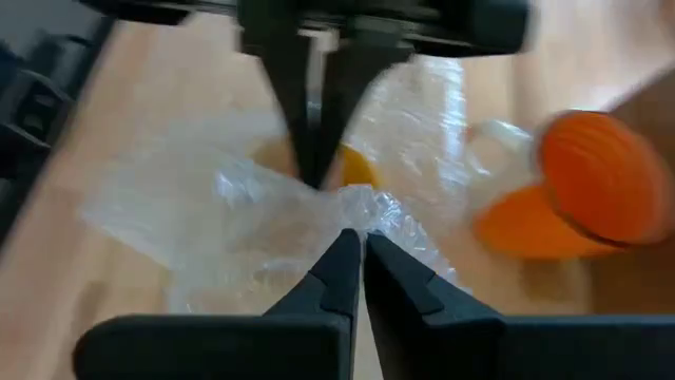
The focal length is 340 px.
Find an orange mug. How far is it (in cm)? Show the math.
Location: (592, 164)
Endpoints: (564, 112), (578, 255)
Apparent span = √((578 - 564)² + (255 - 112)²) = 144 px
Actual span ≈ 8.5 cm
Distance = focal length · actual span / apparent span = 340 · 8.5 / 144 = 20.1 cm
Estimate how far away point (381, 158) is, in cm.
26.7
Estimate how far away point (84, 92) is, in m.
0.25
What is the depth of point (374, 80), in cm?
12.8
